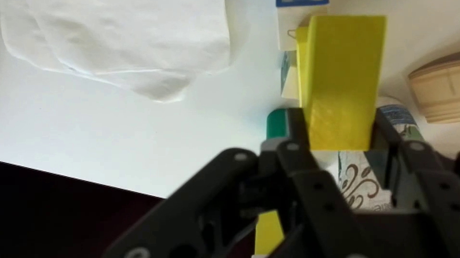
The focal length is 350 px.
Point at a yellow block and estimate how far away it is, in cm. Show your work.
Position in the image: (341, 44)
Endpoints: (339, 149), (341, 15)
Size in the image = sqrt((341 - 339)^2 + (149 - 15)^2) = 134 px
Real size ≈ 5.8 cm
Depth = focal length * real size / size in the image = 350 * 5.8 / 134 = 15.1 cm
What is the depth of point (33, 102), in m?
0.292
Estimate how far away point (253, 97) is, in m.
0.283
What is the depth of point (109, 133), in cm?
32.1
